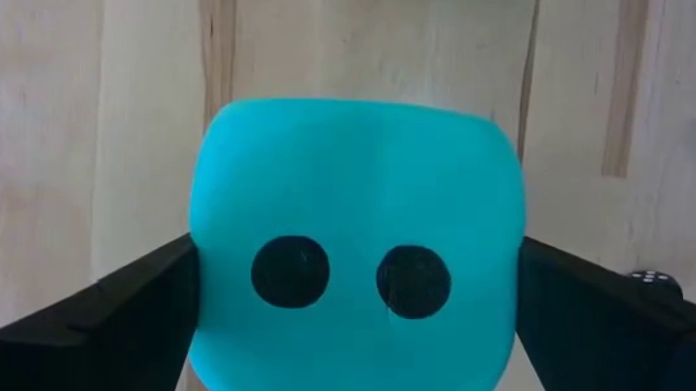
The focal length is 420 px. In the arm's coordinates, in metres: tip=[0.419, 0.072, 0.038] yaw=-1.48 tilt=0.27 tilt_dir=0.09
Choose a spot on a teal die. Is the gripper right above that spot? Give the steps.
Teal die: pixel (359, 247)
Where the gripper would land: (354, 246)
Gap right in the image ≈ -0.001 m
Gap up in the image ≈ 0.005 m
Image right, in the arm's axes = (cos(yaw), sin(yaw)) = (cos(-1.48), sin(-1.48)) = (0.091, -0.996)
Image up, in the arm's axes = (-sin(yaw), cos(yaw)) = (0.996, 0.091)
Move = gap right × image right + gap up × image up = -0.001 × (0.091, -0.996) + 0.005 × (0.996, 0.091) = (0.005, 0.001) m
Goal = tip + move = (0.419, 0.072) + (0.005, 0.001) = (0.424, 0.073) m
Distance to move = √(0.005² + 0.001²) = 0.005 m
Lined up (within 0.02 m)? 0.005 < 0.02, so yes
